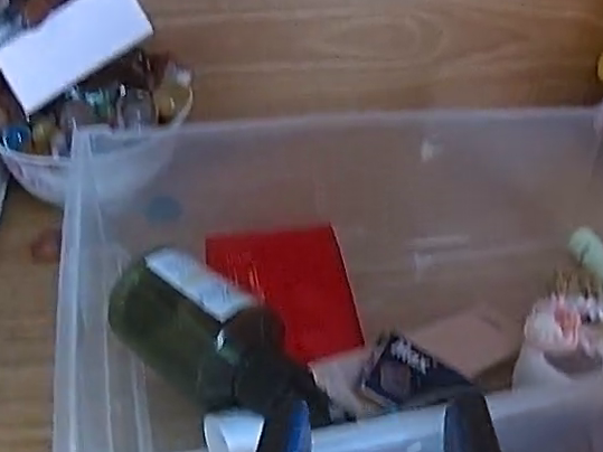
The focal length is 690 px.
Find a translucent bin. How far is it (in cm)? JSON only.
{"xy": [451, 208], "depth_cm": 33.5}
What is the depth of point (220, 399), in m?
0.211
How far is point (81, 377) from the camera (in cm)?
16.9
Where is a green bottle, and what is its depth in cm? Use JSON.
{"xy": [197, 329], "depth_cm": 21.1}
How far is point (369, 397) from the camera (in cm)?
23.9
